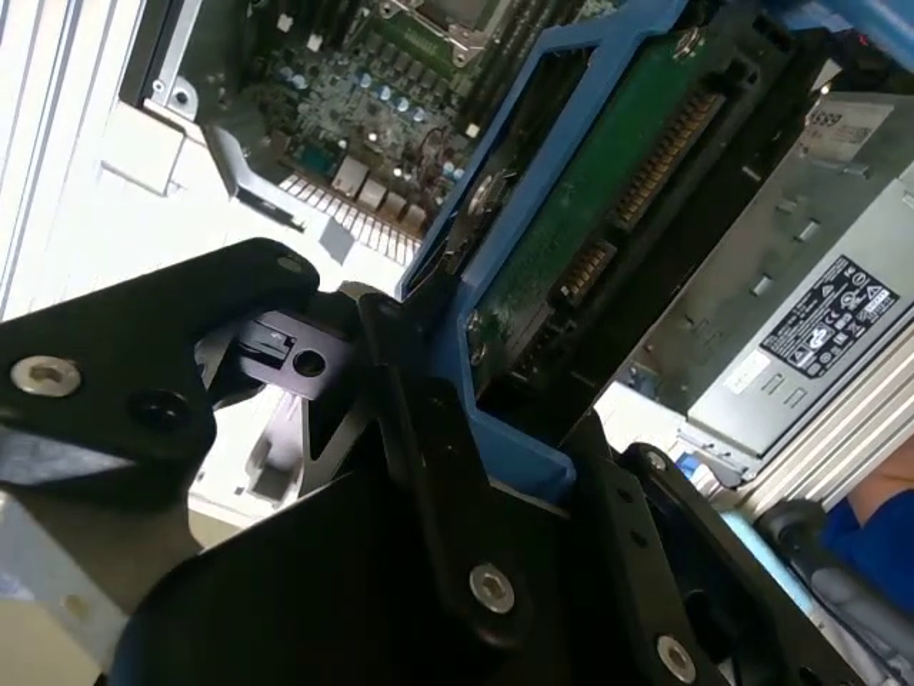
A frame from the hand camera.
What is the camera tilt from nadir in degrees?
27°
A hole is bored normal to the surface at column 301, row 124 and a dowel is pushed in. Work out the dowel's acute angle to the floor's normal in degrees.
1°
